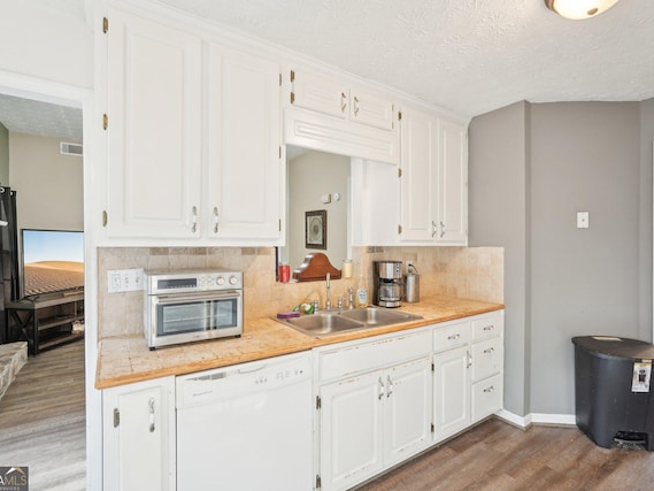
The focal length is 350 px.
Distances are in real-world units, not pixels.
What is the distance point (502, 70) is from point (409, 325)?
1681mm

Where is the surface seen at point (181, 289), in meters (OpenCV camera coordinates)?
(-0.67, 0.20, 1.58)

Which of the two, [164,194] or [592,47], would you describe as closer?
[164,194]

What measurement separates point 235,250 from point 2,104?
12.0ft

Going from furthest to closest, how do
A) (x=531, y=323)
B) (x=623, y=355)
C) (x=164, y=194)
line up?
(x=531, y=323) > (x=623, y=355) > (x=164, y=194)

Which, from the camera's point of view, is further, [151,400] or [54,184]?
[54,184]

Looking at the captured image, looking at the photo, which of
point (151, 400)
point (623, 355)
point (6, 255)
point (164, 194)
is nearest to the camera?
point (151, 400)

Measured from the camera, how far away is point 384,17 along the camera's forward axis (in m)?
1.67

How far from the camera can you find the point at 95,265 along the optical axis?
1729mm

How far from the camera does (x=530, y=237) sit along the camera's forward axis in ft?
8.87

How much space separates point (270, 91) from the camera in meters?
1.91

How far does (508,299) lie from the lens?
2738 millimetres

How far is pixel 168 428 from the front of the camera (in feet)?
4.45

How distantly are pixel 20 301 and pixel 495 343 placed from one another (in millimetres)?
5226

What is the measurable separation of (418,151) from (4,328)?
195 inches

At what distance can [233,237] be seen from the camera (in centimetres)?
179

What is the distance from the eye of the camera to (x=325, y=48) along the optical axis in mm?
1939

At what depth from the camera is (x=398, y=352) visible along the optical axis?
6.76ft

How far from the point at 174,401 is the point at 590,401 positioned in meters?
2.73

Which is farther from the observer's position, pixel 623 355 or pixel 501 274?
pixel 501 274

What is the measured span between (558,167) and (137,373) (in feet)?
9.99

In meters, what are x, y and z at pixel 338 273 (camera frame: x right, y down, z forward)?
(0.09, 0.21, 2.63)

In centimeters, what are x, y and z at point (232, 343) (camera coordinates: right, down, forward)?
(-45, 47, 167)
